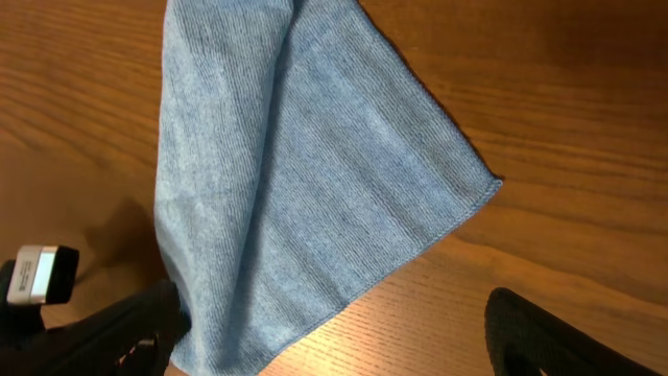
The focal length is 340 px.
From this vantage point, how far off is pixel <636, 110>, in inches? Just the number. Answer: 6.9
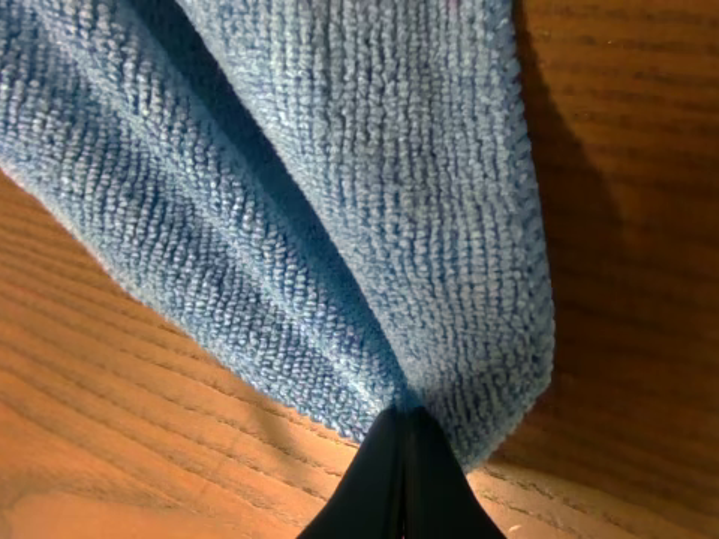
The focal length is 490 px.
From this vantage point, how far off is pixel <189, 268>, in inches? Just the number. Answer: 4.0
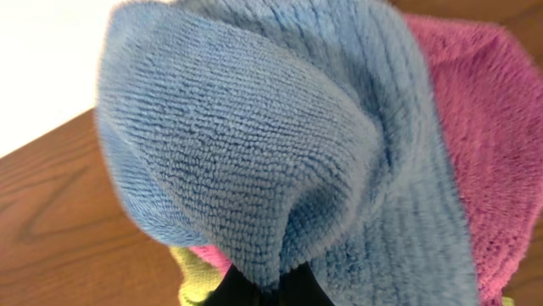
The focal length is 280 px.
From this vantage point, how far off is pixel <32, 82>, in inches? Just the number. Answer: 11.1
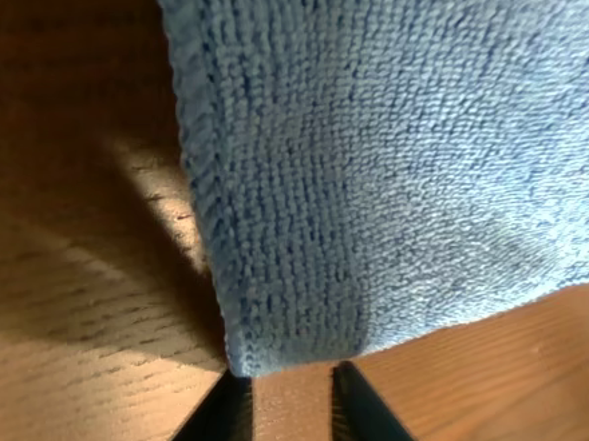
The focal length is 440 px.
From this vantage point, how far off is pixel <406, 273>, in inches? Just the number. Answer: 3.3
